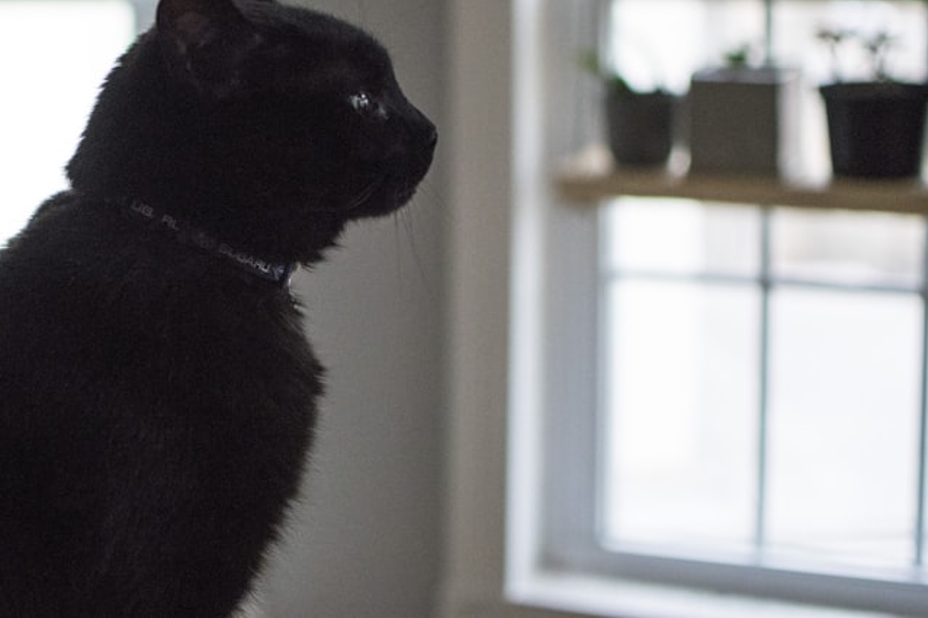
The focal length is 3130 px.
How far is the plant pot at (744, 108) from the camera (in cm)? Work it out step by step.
Edges: (742, 52), (742, 179)
Real size: about 12.0 cm
Apparent size = 179 - 52 = 127 px
Distance = focal length * real size / apparent size = 3130 * 12.0 / 127 = 295.7 cm
